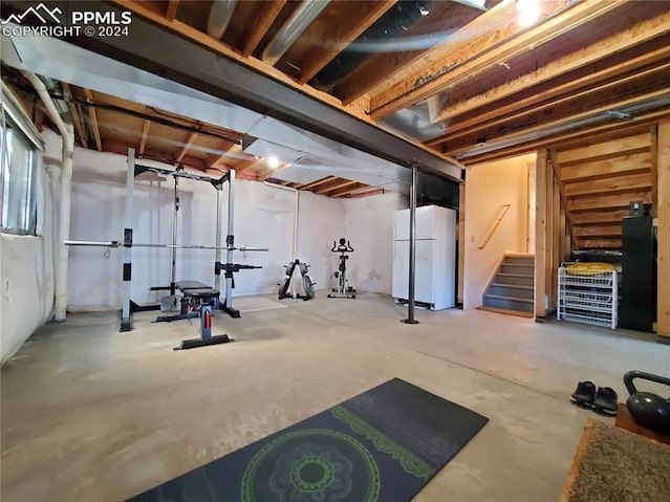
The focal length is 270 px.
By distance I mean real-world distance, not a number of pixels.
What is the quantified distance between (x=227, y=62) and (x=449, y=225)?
169 inches

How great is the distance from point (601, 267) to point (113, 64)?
5972mm

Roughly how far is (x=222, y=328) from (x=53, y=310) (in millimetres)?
2233

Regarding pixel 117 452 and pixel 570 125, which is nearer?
pixel 117 452

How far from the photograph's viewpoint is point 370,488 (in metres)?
1.10

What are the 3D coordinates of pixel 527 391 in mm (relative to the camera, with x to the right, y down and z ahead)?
(1364, 993, 1927)

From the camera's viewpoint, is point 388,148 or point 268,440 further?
point 388,148

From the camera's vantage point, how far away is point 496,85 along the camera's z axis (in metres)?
2.83

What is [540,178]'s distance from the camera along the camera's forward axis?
426 centimetres

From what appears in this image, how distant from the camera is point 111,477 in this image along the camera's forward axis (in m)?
1.14

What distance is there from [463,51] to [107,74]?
290 centimetres

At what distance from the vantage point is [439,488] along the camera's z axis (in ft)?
3.66

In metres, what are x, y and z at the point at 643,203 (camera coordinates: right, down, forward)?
(4.17, -0.64, 3.69)

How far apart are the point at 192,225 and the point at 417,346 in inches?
177

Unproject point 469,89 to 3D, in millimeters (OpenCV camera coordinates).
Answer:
(1465, -1764, 2975)

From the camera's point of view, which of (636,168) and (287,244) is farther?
(287,244)

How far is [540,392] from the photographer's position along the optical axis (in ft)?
6.29

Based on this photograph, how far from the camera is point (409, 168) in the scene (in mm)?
4212

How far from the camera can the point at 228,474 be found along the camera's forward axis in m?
1.16

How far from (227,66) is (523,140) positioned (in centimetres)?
395

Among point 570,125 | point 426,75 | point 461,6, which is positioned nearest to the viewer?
point 461,6

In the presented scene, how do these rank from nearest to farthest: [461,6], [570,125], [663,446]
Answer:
1. [663,446]
2. [461,6]
3. [570,125]

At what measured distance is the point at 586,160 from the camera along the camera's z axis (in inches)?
159
